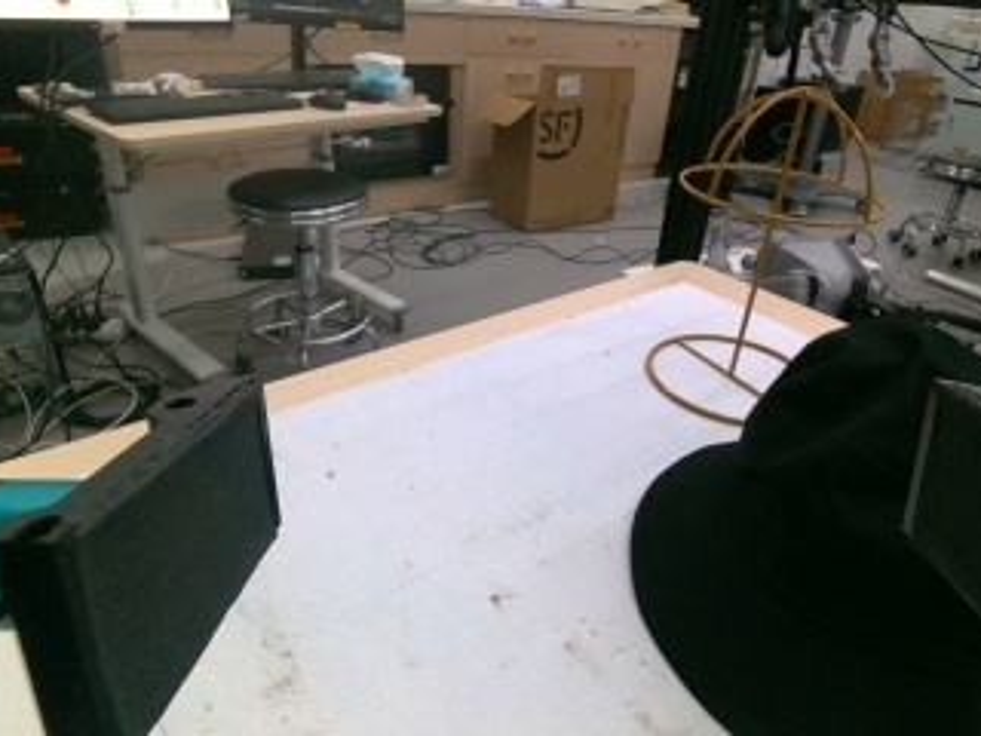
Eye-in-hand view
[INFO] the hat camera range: 1.2 feet
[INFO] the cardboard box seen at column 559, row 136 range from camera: 9.3 feet
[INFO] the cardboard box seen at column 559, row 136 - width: 1.9 feet
